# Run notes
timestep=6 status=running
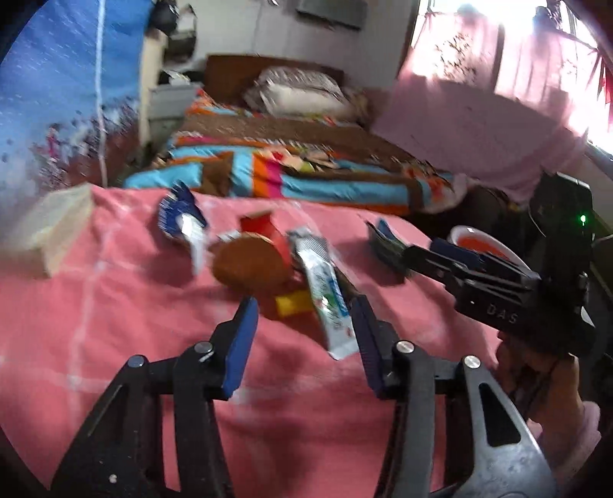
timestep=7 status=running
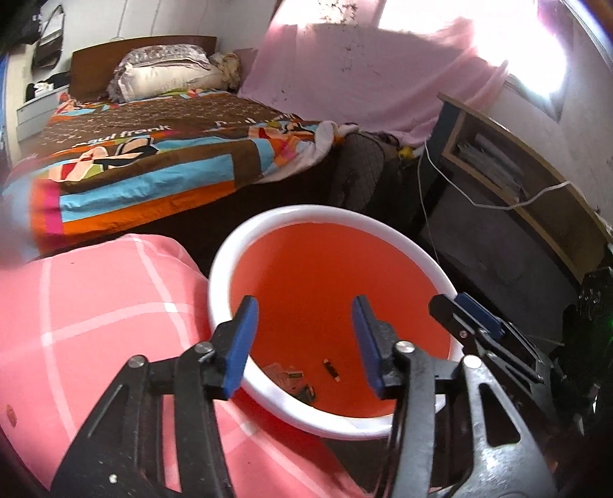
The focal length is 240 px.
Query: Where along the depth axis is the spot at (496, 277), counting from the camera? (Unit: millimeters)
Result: 677 millimeters
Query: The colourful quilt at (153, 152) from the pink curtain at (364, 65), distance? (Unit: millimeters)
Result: 958 millimeters
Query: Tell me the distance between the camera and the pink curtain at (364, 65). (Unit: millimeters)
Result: 823 millimeters
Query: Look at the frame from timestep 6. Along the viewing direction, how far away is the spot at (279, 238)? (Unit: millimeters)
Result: 140 millimeters
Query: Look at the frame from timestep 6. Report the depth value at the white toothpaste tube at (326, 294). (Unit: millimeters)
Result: 146 millimeters
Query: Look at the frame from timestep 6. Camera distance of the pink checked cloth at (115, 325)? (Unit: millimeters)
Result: 109 millimeters
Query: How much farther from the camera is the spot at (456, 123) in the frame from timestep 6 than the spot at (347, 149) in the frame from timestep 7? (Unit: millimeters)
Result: 371 millimeters
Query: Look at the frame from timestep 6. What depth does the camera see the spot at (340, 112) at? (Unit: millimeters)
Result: 1776 millimeters
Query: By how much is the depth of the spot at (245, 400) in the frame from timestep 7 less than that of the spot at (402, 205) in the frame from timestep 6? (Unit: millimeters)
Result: 523 millimeters
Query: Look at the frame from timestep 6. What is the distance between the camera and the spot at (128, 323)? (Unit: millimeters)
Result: 114 millimeters
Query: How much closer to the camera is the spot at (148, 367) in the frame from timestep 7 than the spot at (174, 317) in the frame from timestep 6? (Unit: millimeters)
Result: 69 millimeters
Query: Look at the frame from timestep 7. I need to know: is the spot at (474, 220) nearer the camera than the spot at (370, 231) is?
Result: Nope
